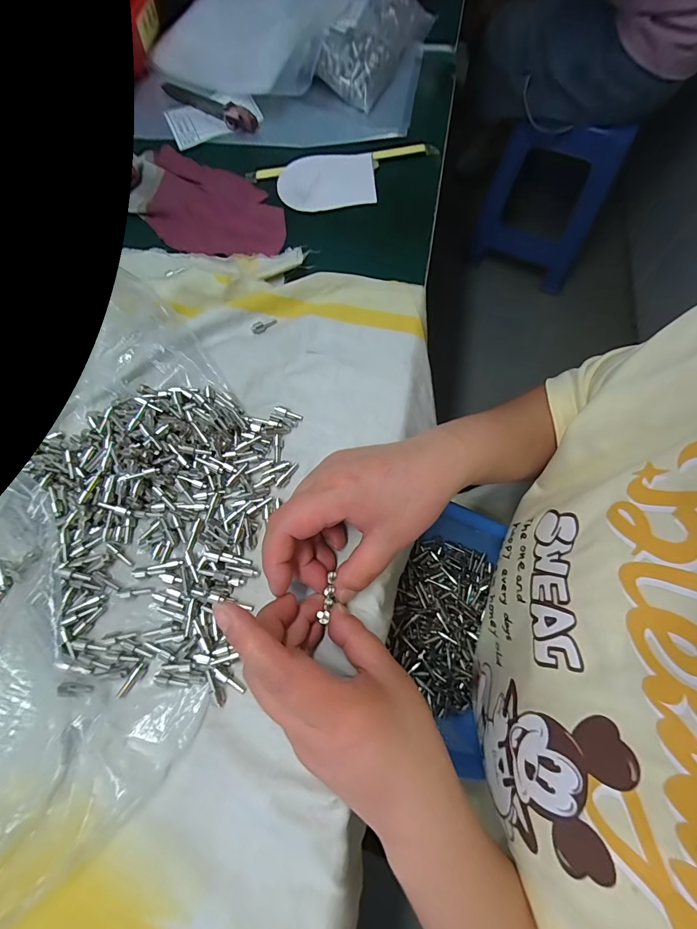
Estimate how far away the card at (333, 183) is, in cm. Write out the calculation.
Opposite edges: (276, 188), (374, 177)
Physical size across the view ≈ 10.0 cm
Apparent size = √((374 - 276)² + (188 - 177)²) = 99 px
Focal length ≈ 380 px
Distance from the camera = focal length × physical size / apparent size = 380 × 10.0 / 99 = 38.4 cm
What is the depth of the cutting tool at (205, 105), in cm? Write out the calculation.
Opposite edges: (163, 82), (257, 129)
Physical size across the view ≈ 11.7 cm
Apparent size = √((257 - 163)² + (129 - 82)²) = 105 px
Distance from the camera = focal length × physical size / apparent size = 380 × 11.7 / 105 = 42.3 cm
